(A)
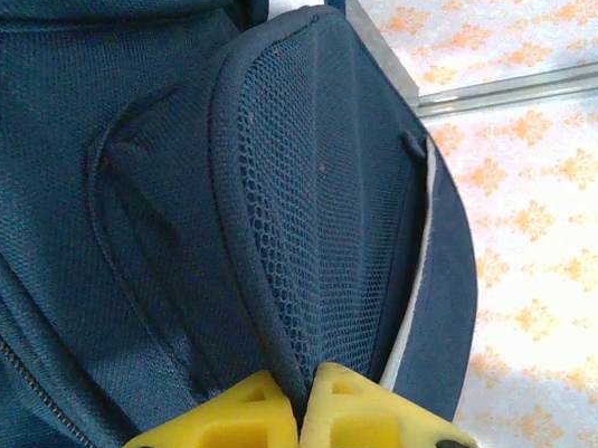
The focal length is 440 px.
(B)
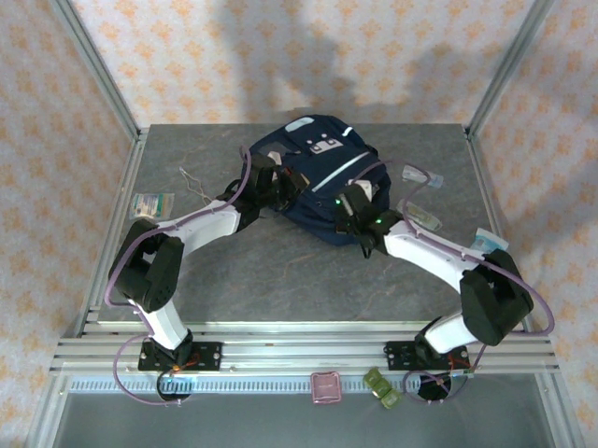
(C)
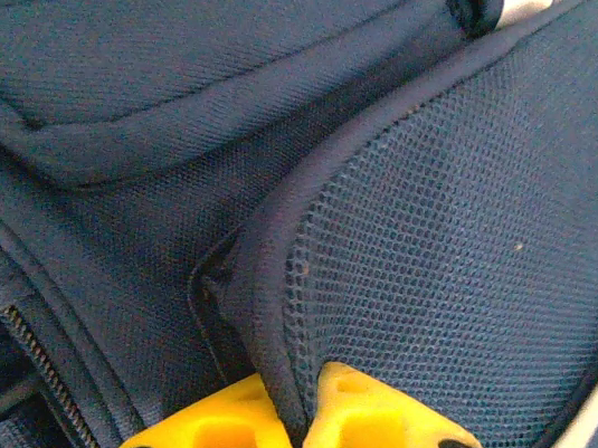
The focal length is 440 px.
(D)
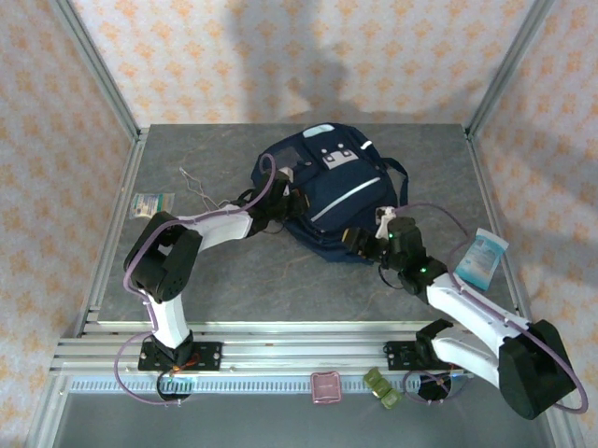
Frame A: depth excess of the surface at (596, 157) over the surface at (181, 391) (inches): 19.2
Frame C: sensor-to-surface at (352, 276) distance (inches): 3.4
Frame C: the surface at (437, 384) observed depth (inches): 3.9
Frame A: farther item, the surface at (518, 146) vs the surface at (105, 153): surface at (518, 146)
